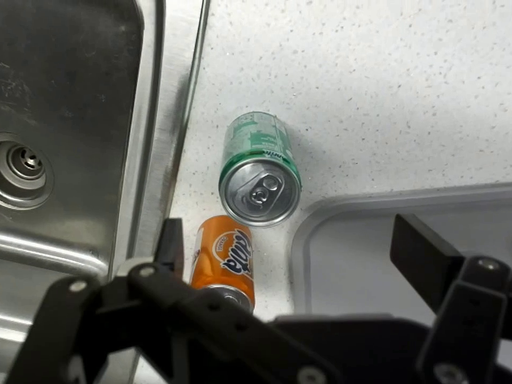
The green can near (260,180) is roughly 2.0 inches across.
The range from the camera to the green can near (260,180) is 10.2 inches.
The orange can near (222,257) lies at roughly 12.9 inches from the camera.
